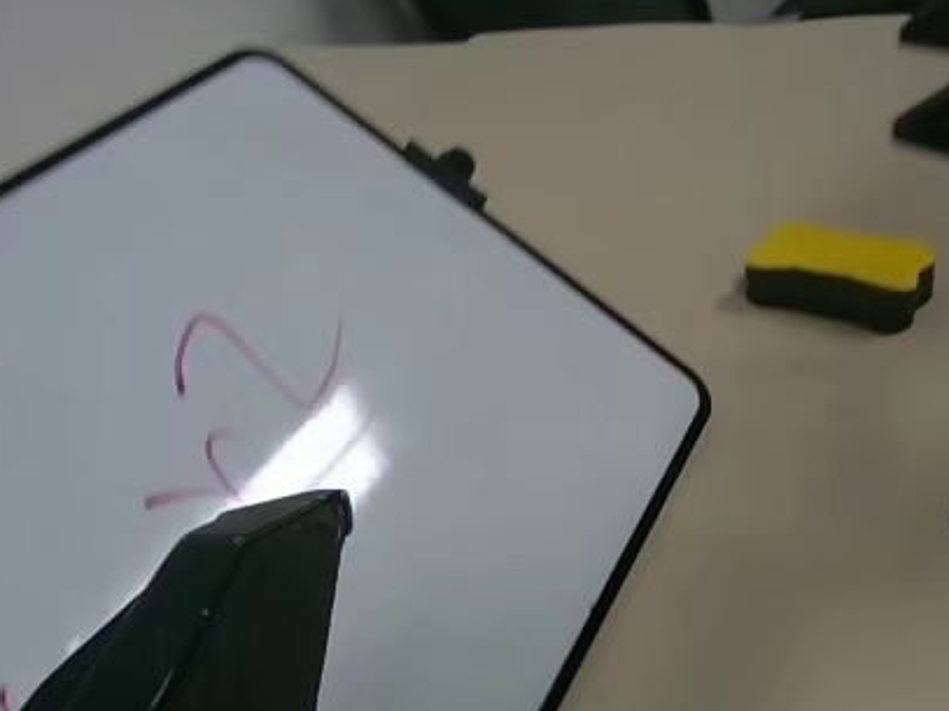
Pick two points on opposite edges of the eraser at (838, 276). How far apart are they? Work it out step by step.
True size: about 4.1 cm
Edge pixels: (832, 318), (845, 231)
Size in the image = sqrt((845 - 832)^2 + (318 - 231)^2) = 88 px
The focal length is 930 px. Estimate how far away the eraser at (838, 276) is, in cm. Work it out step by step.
Depth = focal length * true size / size in the image = 930 * 4.1 / 88 = 43.3 cm
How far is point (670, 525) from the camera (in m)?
0.370
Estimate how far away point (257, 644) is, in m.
0.074
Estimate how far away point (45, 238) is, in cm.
30.0
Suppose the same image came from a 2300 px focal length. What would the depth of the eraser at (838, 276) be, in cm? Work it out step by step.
Depth = focal length * true size / size in the image = 2300 * 4.1 / 88 = 107.2 cm
